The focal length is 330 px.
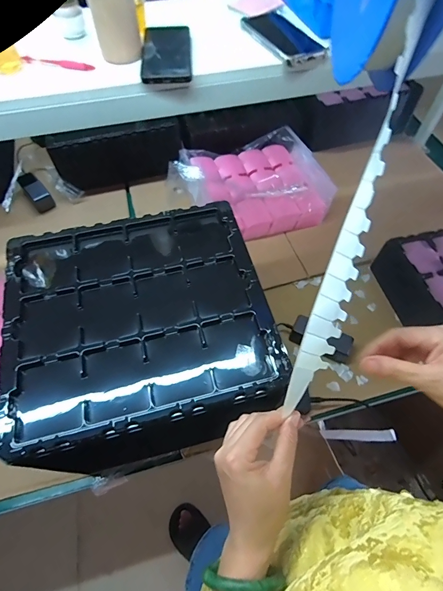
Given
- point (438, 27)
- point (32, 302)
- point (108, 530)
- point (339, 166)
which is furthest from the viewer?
point (108, 530)

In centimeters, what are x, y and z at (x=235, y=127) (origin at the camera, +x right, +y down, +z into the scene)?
(4.2, -52.1, 102.9)

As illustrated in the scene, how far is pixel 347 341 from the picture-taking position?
28.70 inches

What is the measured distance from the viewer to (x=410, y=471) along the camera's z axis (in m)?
1.19

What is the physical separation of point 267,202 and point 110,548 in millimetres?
1412

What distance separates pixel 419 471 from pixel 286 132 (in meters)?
1.25

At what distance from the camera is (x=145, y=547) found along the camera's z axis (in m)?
1.40

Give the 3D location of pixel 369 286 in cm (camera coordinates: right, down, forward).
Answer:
(38.7, -2.3, 86.5)

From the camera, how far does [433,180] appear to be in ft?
3.39

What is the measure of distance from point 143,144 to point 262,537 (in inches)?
39.70

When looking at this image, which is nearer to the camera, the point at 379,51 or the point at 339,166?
the point at 379,51

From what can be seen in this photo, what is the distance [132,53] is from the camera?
52.5cm

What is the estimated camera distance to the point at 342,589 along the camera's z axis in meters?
0.23

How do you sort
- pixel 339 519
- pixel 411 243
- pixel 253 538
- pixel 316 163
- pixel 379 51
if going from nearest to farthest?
1. pixel 379 51
2. pixel 253 538
3. pixel 339 519
4. pixel 411 243
5. pixel 316 163

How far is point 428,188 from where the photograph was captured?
3.332ft

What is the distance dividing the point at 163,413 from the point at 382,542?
252 mm

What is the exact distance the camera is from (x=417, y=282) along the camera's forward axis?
0.75 metres

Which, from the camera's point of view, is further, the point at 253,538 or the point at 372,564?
the point at 253,538

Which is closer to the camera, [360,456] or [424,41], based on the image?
[424,41]

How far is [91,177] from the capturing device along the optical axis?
3.402 ft

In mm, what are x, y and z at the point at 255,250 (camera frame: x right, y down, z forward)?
(100, -132, 968)

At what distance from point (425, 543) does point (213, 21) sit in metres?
0.84

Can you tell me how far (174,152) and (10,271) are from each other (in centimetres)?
68.3
